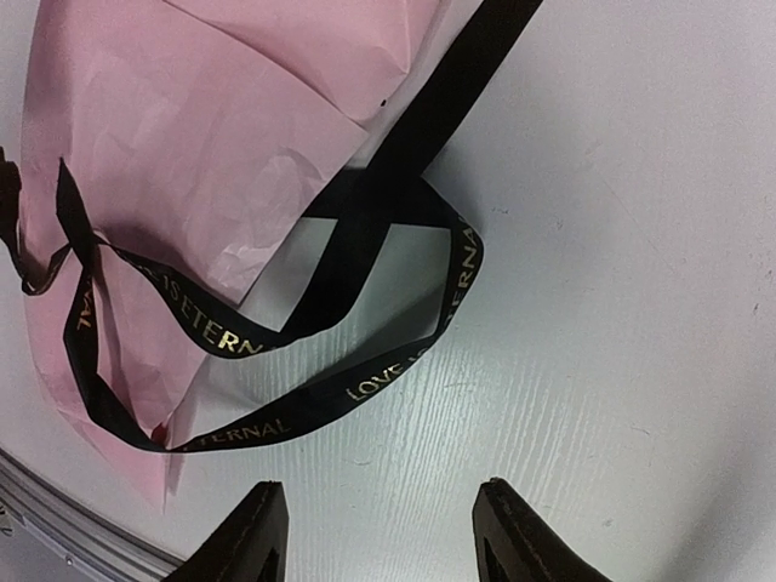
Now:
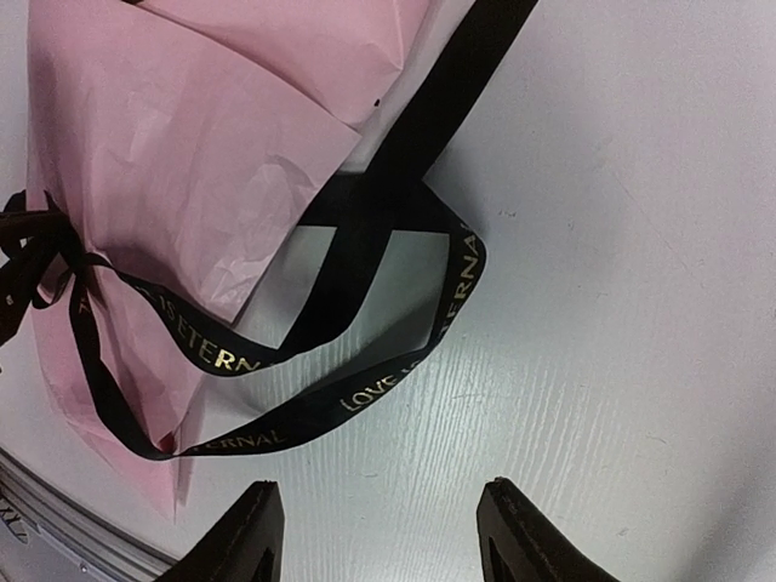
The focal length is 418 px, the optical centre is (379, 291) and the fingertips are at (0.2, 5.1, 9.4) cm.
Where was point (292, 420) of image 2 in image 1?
[295, 410]
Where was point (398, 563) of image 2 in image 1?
[387, 553]
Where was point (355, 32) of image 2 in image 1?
[365, 35]
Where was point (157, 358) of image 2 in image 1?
[152, 344]
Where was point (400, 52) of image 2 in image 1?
[407, 57]
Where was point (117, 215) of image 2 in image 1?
[117, 197]
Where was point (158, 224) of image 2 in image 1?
[163, 209]
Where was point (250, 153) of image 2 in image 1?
[262, 144]
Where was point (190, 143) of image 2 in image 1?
[201, 132]
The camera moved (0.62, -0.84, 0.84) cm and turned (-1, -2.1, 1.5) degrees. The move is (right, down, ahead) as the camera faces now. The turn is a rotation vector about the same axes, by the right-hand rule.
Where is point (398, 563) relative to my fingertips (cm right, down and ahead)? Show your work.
In image 1: (387, 553)
Lens distortion: too large to triangulate
Depth by eye ≈ 22.0 cm
Right of the camera ≈ 1.2 cm
Down from the camera ≈ 16.7 cm
Offset = (right, down, depth) − fingertips = (1.2, 16.7, 22.0) − (0.2, 5.1, 9.4) = (1.0, 11.6, 12.6) cm
Between the fingers? no
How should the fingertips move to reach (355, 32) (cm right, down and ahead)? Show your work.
In image 1: (365, 35)
Lens distortion: significant, but it mostly cancels in the depth
Corrected for the turn = (365, 35) rotated by (1, 2.1, -1.5) degrees = (373, 25)
Parallax in x = 373 − 355 = 18 px
Pixels from centre = 373 − 379 = -6 px
Depth = (focal length × move right − pixels from centre × move ahead) / parallax = (418 × 0.62 − (-6) × 0.84) / 18 = (259.16 − (-5.04)) / 18 = 264.2 / 18 = 14.7 cm
Right of the camera ≈ -0.9 cm
Down from the camera ≈ -10.5 cm
Offset = (right, down, depth) − fingertips = (-0.9, -10.5, 14.7) − (0.2, 5.1, 9.4) = (-1.1, -15.6, 5.3) cm
Between the fingers? no
